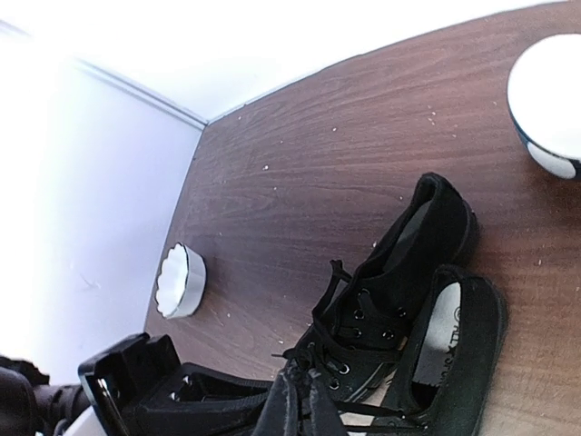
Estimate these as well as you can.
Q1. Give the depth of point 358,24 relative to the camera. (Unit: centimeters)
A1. 39.1 centimeters

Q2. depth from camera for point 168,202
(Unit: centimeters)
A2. 78.7 centimeters

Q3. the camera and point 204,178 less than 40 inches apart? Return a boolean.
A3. true

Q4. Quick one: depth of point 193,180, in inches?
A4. 28.2 inches

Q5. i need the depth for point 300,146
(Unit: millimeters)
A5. 445 millimeters

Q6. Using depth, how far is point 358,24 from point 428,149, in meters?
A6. 0.244 meters

